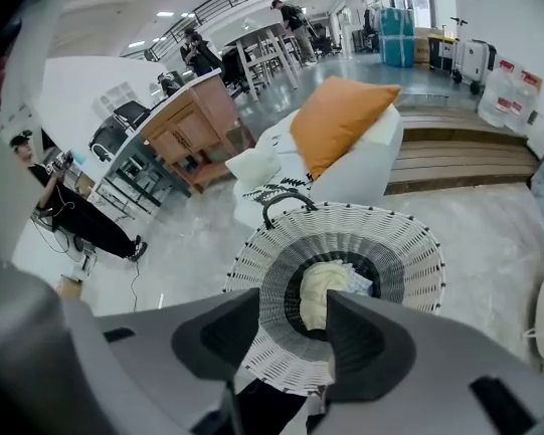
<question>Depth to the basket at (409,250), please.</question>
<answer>0.271 metres.</answer>
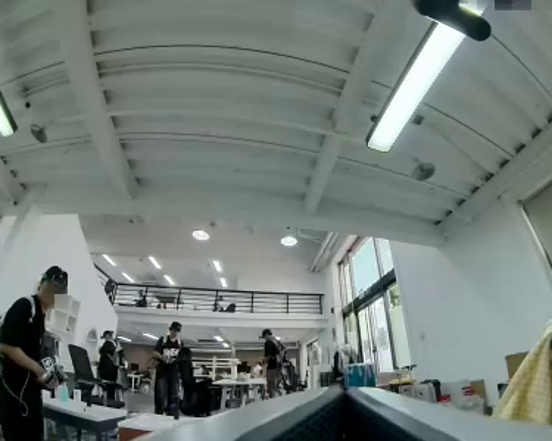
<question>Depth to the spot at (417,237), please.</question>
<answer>2.531 metres.</answer>
